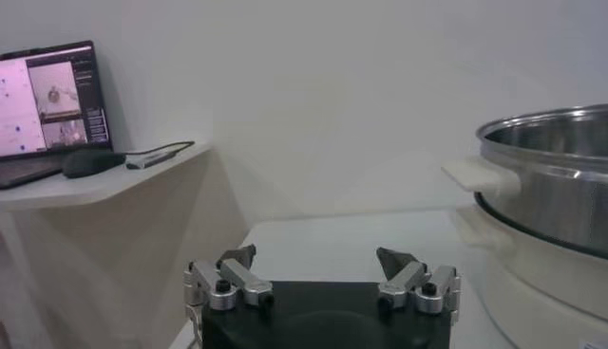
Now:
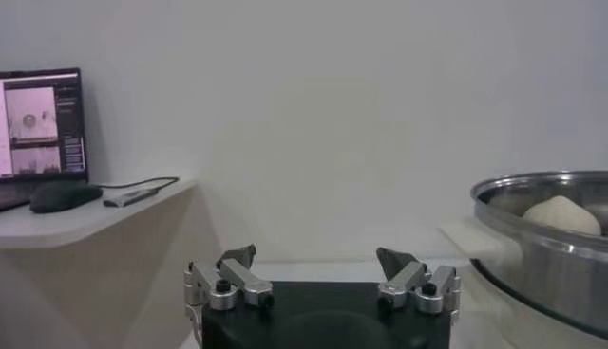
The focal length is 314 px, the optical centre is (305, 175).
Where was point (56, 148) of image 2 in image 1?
[81, 120]
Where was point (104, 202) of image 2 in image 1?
[127, 165]
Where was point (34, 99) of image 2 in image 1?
[55, 74]
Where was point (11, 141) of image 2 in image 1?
[41, 117]
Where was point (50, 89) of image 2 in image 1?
[68, 64]
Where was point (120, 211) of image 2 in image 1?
[142, 172]
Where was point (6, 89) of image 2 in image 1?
[29, 67]
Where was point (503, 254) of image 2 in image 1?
[501, 186]
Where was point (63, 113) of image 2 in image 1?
[82, 86]
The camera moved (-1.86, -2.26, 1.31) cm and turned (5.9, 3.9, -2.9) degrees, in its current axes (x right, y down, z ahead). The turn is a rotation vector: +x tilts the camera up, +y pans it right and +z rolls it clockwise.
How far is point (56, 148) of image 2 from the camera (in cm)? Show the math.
In image 1: (81, 120)
Lens distortion: small
With the camera's turn undone = (81, 120) rotated by (-5.9, -3.9, 2.9) degrees = (53, 139)
Shift in y = 139 - 148 = -9 px, too small to triangulate
Estimated depth: about 67.6 cm
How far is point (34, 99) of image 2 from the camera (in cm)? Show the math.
In image 1: (55, 74)
Lens distortion: small
With the camera's turn undone = (55, 74) rotated by (-5.9, -3.9, 2.9) degrees = (31, 91)
Shift in y = 91 - 99 = -8 px, too small to triangulate
Estimated depth: about 67.0 cm
